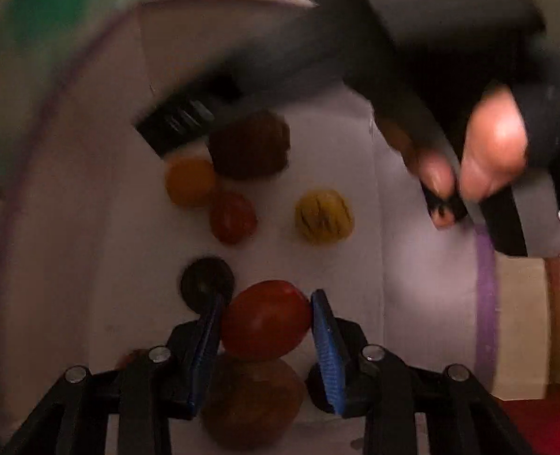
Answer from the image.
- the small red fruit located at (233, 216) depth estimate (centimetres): 20.0
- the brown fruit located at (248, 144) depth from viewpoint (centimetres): 19.3
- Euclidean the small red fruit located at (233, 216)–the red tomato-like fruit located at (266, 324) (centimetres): 10.8
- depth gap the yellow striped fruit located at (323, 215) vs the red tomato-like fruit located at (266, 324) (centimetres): 9.7
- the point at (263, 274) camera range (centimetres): 21.3
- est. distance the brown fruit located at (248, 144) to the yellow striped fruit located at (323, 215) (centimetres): 7.2
